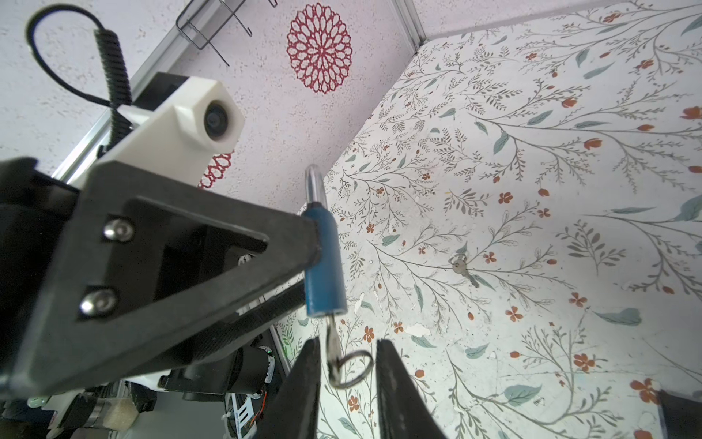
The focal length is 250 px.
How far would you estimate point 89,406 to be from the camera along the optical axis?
56.5 centimetres

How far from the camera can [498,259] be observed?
0.949 ft

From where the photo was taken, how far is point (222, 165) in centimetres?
56.3

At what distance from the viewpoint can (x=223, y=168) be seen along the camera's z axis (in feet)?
1.86

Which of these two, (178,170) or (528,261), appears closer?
(178,170)

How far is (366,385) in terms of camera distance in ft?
1.02

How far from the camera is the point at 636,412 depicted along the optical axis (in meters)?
0.18

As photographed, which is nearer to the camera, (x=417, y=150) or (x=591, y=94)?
(x=591, y=94)

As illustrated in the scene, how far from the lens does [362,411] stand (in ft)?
0.98

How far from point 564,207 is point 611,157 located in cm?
7.1

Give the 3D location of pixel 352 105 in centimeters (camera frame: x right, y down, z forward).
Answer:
(1.1, -28.1, 67.9)

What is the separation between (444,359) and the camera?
0.27 metres

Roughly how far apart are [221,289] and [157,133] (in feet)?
0.32

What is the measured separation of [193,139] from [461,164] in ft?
1.19

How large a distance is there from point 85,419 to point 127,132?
0.80m

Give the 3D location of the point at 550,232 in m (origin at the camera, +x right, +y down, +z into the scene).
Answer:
(0.223, 0.019, 0.271)

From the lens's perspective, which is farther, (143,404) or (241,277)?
(143,404)

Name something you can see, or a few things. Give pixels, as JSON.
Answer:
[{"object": "wire ring", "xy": [333, 342]}]
